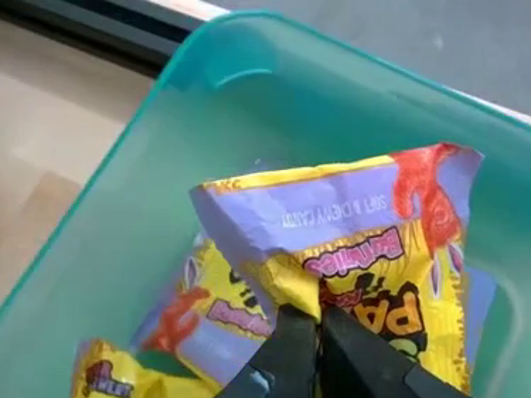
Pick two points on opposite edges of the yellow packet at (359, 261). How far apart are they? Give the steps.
Physical size ≈ 5.7 cm
Edge pixels: (223, 253), (461, 267)
Size in the image = sqrt((461 - 223)^2 + (267 - 253)^2) = 238 px
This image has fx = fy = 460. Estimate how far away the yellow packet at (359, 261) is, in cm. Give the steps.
Depth = focal length * physical size / size in the image = 460 * 5.7 / 238 = 11.0 cm
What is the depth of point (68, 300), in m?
0.17
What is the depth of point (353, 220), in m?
0.10
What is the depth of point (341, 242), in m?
0.10
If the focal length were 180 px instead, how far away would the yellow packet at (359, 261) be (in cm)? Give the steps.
Depth = focal length * physical size / size in the image = 180 * 5.7 / 238 = 4.3 cm
